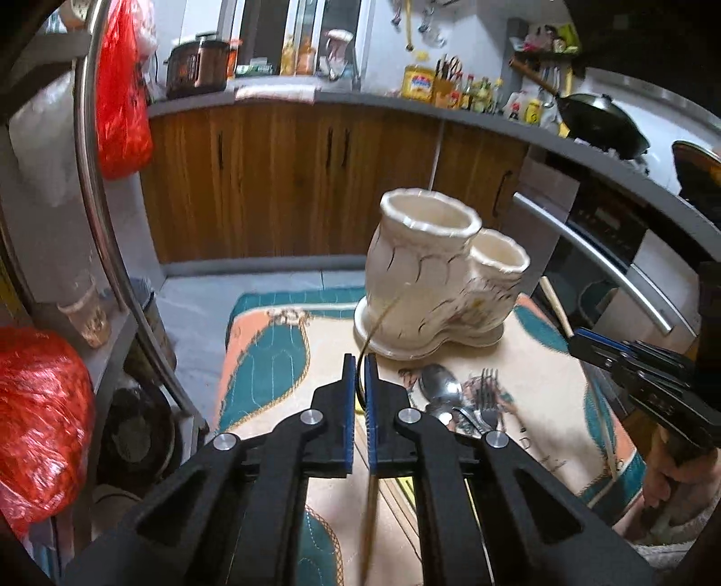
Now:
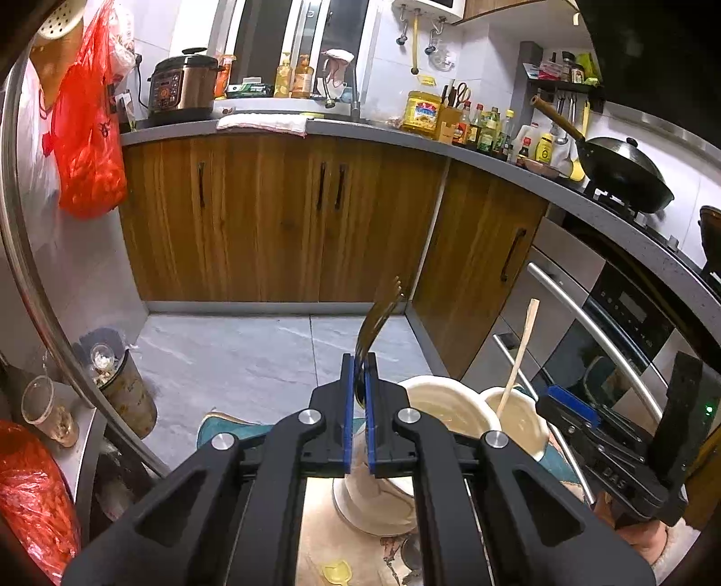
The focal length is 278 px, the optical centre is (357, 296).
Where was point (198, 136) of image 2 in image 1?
[218, 107]
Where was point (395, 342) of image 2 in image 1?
hidden
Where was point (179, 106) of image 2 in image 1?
[196, 84]
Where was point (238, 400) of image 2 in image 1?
hidden
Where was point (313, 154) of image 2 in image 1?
[322, 119]
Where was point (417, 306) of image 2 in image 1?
hidden
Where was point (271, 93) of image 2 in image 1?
[278, 72]
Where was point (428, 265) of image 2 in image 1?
hidden
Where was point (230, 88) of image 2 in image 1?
[239, 69]
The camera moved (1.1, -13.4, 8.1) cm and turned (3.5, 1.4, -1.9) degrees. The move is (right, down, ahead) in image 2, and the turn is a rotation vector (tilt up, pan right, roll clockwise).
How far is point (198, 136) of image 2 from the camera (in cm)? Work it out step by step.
In image 1: (218, 107)
Lens distortion: too large to triangulate
Depth: about 65.1 cm
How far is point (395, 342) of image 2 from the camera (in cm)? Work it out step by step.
In image 1: hidden, so can't triangulate
Depth: about 115.8 cm
